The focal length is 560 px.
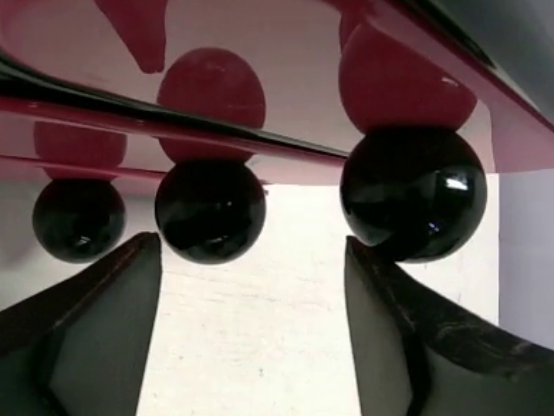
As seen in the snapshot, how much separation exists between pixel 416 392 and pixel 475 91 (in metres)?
0.05

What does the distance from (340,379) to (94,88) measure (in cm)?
34.8

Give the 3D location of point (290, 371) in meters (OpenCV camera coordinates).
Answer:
(0.008, 0.101, 0.349)

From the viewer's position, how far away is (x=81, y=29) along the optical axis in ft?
0.21

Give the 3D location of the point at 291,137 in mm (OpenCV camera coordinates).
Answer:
(3, -16, 128)

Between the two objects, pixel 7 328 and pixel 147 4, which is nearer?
pixel 147 4

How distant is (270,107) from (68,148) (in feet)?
0.17

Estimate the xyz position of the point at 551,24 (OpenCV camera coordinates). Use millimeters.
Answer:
(41, -27, 82)

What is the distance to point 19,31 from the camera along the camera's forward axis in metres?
0.07

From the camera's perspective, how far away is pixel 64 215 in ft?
0.59

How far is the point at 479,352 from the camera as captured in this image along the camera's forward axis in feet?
0.24

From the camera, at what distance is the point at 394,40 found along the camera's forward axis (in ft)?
0.23

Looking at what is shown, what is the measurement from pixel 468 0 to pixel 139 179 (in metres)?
0.14

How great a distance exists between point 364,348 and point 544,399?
0.08m

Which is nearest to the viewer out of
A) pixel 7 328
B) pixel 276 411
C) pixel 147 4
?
pixel 147 4

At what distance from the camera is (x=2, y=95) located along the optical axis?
8.9 centimetres

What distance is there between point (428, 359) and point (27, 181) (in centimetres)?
17.7

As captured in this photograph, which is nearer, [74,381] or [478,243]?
[74,381]

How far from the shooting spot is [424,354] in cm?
7.5

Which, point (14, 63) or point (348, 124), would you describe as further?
point (348, 124)

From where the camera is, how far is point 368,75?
3.30 inches

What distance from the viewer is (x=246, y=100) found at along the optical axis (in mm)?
97

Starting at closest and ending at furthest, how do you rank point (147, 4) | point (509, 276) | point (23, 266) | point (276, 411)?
point (147, 4), point (23, 266), point (276, 411), point (509, 276)
